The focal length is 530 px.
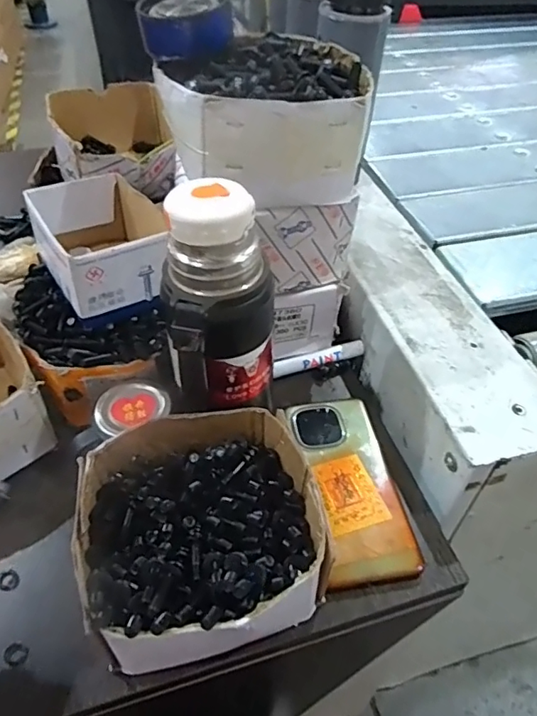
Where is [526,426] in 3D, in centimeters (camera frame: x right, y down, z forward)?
(19.8, 5.3, 40.6)

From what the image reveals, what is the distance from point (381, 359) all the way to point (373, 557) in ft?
0.610

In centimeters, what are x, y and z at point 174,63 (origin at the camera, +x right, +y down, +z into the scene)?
(-7.1, -22.3, 40.1)

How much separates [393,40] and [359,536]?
1052 mm

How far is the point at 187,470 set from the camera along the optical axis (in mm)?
374

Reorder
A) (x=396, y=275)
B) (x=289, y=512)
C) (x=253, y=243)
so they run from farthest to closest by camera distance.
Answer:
(x=396, y=275) → (x=289, y=512) → (x=253, y=243)

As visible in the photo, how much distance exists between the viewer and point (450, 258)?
580 mm

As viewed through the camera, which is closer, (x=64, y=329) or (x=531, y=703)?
(x=64, y=329)

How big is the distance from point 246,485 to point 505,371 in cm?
24.1

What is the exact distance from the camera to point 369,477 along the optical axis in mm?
427

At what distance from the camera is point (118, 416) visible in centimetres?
41.4

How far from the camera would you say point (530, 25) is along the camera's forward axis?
1187 millimetres

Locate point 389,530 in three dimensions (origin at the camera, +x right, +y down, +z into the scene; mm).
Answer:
(91, 130, 399)

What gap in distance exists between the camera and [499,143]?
770 millimetres

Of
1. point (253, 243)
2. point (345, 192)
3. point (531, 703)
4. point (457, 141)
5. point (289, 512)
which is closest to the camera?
point (253, 243)

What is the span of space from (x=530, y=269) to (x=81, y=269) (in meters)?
0.472

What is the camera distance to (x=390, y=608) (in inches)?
14.70

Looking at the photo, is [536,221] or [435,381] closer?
[435,381]

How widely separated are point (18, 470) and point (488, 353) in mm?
409

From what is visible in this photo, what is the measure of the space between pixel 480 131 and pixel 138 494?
0.730m

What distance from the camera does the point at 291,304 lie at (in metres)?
0.474

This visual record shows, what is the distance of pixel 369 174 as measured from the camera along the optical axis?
0.686 meters

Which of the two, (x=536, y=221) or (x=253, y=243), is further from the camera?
(x=536, y=221)
